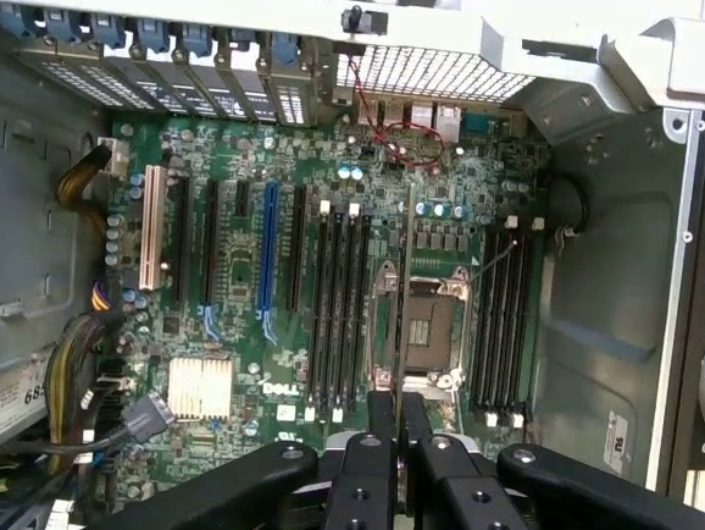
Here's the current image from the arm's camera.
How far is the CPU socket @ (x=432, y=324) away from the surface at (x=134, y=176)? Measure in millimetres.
About 241 millimetres.
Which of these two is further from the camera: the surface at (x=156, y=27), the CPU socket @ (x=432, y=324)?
The CPU socket @ (x=432, y=324).
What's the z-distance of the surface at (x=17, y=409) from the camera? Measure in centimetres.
About 27.3 centimetres.
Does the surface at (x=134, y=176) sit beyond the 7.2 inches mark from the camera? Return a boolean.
True
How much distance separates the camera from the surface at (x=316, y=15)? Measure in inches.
About 7.8 inches.
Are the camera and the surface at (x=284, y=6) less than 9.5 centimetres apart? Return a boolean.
False
